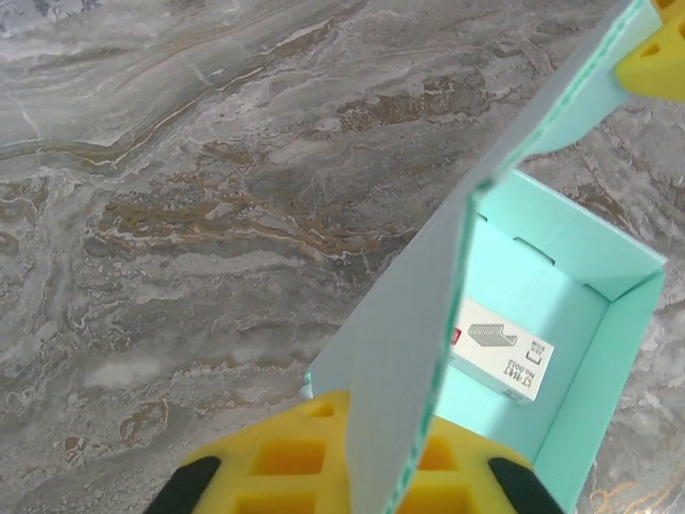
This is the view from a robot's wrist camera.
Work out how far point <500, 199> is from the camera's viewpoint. It's roughly 0.233 metres from the lens.
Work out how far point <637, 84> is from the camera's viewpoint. It's roughly 0.163 metres from the lens.
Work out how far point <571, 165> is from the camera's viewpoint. It's roughly 0.282 metres from the lens.
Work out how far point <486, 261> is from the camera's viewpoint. It's roughly 0.236 metres from the lens.
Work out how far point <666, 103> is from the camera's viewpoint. It's roughly 0.321 metres from the lens.
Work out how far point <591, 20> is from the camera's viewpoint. It's roughly 0.361 metres from the lens.
